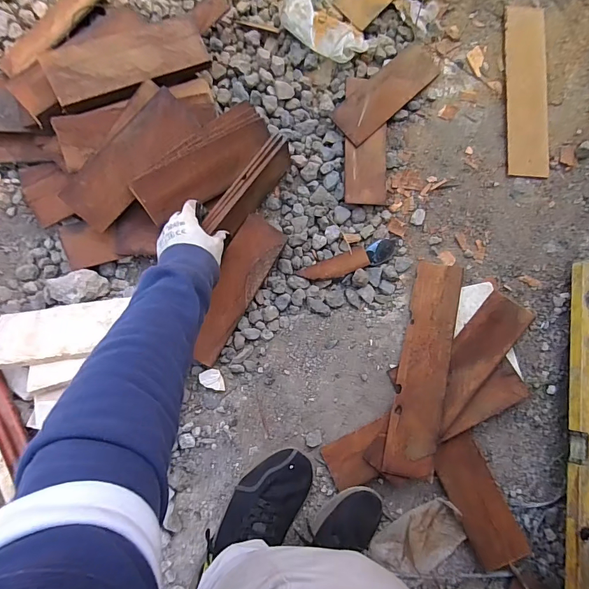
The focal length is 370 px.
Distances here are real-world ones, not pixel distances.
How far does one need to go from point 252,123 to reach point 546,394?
673 mm

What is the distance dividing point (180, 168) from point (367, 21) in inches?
18.58

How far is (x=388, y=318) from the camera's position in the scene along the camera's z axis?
639 millimetres

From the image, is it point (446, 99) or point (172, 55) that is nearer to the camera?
point (172, 55)

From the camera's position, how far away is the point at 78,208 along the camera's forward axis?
2.054ft

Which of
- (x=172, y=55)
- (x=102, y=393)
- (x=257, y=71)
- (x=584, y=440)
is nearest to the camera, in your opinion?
(x=102, y=393)

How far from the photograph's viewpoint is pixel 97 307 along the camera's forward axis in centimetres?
64.1

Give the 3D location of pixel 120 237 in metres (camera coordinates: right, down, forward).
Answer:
(-0.291, -0.094, 0.654)

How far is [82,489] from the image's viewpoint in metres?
0.225

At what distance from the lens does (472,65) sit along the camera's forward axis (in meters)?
0.740

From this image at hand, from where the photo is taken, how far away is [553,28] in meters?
0.763

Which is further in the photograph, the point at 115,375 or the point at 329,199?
the point at 329,199

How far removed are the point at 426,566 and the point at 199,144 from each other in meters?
0.762

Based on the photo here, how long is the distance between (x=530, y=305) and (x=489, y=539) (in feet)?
1.286

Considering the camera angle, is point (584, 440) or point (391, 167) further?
point (391, 167)

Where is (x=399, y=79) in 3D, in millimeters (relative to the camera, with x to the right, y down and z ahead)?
(201, -404, 710)

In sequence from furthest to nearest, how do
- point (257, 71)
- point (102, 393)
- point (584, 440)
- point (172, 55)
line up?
point (257, 71) → point (172, 55) → point (584, 440) → point (102, 393)

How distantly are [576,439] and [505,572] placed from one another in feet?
0.775

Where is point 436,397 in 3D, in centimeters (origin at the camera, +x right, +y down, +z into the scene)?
(22.8, 16.5, 56.7)

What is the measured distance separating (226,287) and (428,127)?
1.640 feet

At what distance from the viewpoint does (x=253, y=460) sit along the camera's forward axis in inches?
23.64

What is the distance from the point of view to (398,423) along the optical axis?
57.0 cm

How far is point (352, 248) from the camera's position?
26.25 inches
